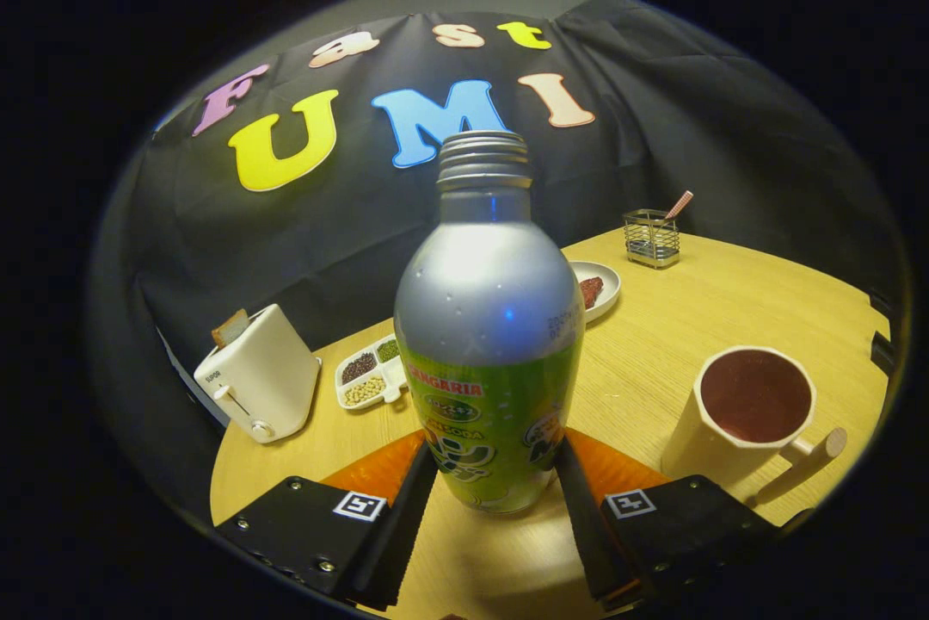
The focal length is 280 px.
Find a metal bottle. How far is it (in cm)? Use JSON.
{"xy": [490, 304], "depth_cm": 7.1}
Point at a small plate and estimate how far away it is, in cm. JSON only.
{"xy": [589, 269], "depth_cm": 45.0}
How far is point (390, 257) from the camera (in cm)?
58.6
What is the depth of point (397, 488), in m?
0.084
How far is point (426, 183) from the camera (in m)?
0.557
